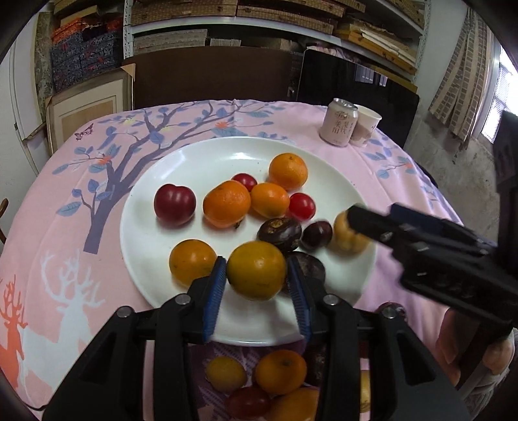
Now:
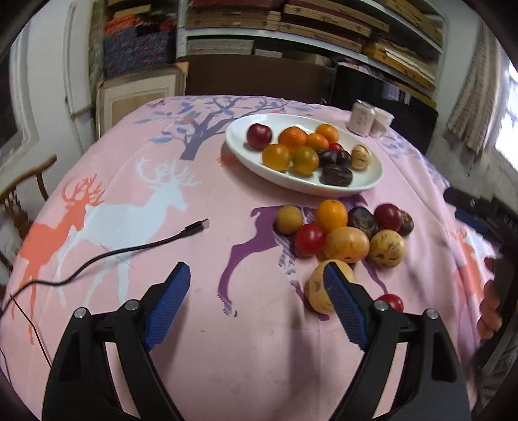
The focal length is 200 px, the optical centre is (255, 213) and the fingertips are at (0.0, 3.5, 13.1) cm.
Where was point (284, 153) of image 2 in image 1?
[202, 259]
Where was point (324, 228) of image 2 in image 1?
[269, 393]
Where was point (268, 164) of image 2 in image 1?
[177, 277]
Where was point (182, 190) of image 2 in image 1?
[88, 315]
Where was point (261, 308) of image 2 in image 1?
out of view
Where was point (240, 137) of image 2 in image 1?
[147, 207]
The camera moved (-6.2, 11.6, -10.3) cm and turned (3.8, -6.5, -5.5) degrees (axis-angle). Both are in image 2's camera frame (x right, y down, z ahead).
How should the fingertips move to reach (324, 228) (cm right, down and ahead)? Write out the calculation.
Same point in image 1: (269, 393)
Lens distortion: too large to triangulate
Depth ≈ 18.6 cm
Right of the camera ≈ 6.7 cm
Down from the camera ≈ 1.5 cm
From the fingertips = (right, down, depth) - fingertips = (6.7, 1.5, 18.6) - (0.0, 3.5, 13.1) = (6.7, -2.0, 5.5) cm
Between the fingers? no
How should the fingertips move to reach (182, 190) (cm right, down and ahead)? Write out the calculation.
Same point in image 1: (88, 315)
Lens distortion: too large to triangulate
Depth ≈ 22.9 cm
Right of the camera ≈ -8.8 cm
Down from the camera ≈ -2.8 cm
From the fingertips = (right, down, depth) - fingertips = (-8.8, -2.8, 22.9) - (0.0, 3.5, 13.1) = (-8.8, -6.3, 9.8) cm
Between the fingers? no
